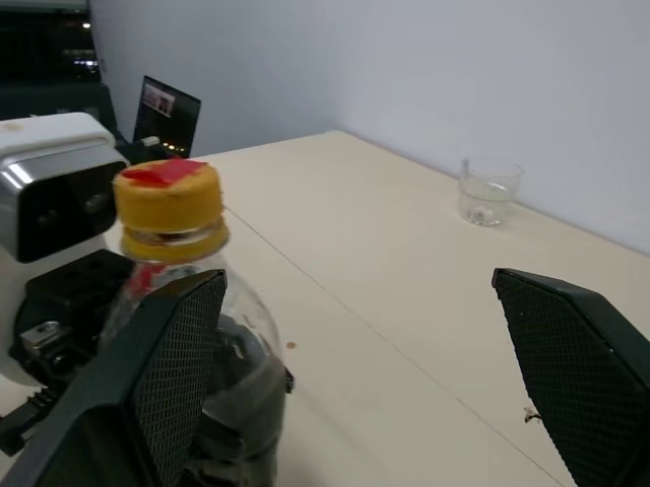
Operator: please estimate depth for the yellow cap @ [167, 209]
Answer in mm. Roughly is fine. Say it as you would aloud.
Robot: one hundred three millimetres
Operator: Tell me which of the surface at [128, 346] and the surface at [356, 297] sits nearer to the lens.
Robot: the surface at [128, 346]
Operator: If you stretched a string from the yellow cap @ [167, 209] straight to the surface at [128, 346], how long would it be (mm)? Roughly is fine. Say it as you would aloud.
Robot: forty-seven millimetres
Operator: At what distance from the camera does the surface at [555, 399] appear (mm)? Roughly is fine. Say it as you would aloud.
Robot: seventy-seven millimetres
Operator: Is the distance from the camera to the surface at [339, 433] smaller than the distance from the camera to the surface at [594, 234]?
Robot: yes
Operator: Determine whether the surface at [518, 344] or the surface at [147, 412] is closer to the camera.
Robot: the surface at [147, 412]
